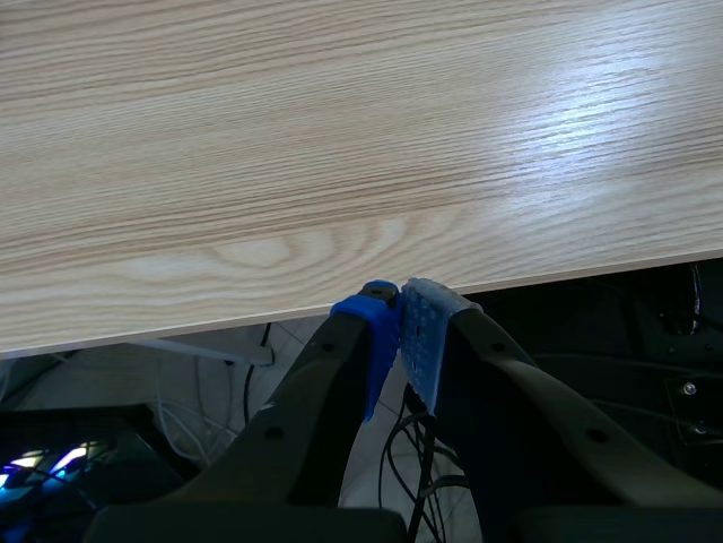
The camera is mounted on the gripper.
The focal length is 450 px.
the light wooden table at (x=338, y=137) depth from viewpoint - 208mm
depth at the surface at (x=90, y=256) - 208mm
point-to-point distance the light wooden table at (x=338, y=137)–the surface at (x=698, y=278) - 338mm
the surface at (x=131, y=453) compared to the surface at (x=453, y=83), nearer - The surface at (x=453, y=83)
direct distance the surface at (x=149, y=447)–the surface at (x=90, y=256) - 728mm
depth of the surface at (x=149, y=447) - 808mm
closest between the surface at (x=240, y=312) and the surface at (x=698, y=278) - The surface at (x=240, y=312)
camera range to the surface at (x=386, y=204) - 198mm
